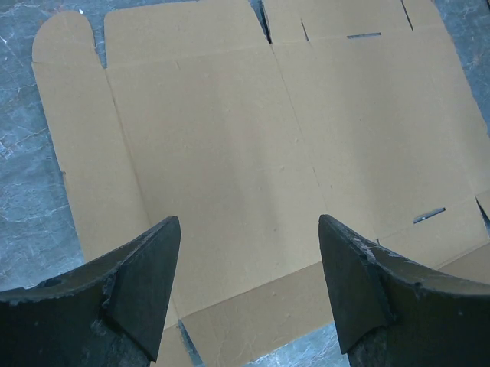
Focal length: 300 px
required lateral move for the cardboard at x=210, y=125	left
the cardboard at x=210, y=125 depth along approach from the fingertips	6.5 inches
